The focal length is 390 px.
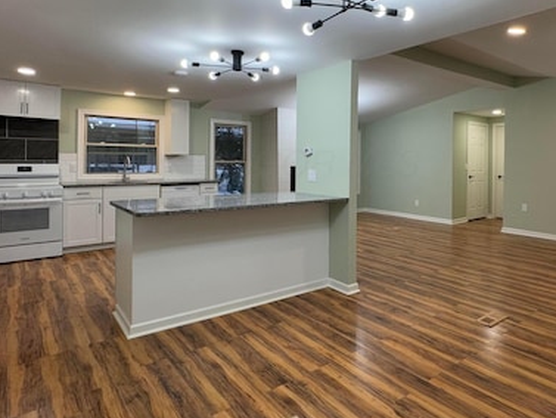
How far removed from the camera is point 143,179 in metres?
6.56

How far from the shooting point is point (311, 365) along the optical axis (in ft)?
8.72

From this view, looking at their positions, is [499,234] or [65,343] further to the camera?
[499,234]

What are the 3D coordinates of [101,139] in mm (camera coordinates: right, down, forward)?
(-2699, -1128, 6380)

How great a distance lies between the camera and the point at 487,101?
21.9 ft

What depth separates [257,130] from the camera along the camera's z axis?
794 centimetres

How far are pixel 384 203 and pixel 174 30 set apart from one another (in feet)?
22.1

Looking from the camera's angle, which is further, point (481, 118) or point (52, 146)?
point (481, 118)

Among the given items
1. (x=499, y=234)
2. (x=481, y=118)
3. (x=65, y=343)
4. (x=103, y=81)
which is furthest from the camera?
(x=481, y=118)

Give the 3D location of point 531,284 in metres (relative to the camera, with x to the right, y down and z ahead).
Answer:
(2.72, 0.79, 4.00)

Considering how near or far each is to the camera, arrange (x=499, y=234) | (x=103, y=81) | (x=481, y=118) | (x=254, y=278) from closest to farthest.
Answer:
(x=254, y=278)
(x=103, y=81)
(x=499, y=234)
(x=481, y=118)

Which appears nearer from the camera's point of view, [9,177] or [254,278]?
[254,278]

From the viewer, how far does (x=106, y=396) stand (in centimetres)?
246

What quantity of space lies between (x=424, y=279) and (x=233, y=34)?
10.4 ft

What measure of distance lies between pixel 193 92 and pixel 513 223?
5786mm

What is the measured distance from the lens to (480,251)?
5396 millimetres

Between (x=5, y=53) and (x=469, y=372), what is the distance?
4836 millimetres

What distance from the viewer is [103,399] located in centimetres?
243

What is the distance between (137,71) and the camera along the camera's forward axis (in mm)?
4575

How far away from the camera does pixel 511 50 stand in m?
4.10

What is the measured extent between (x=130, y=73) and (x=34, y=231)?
2.38 metres

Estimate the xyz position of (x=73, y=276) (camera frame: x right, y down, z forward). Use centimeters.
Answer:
(-221, 70, 476)

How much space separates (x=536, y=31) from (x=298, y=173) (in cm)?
284
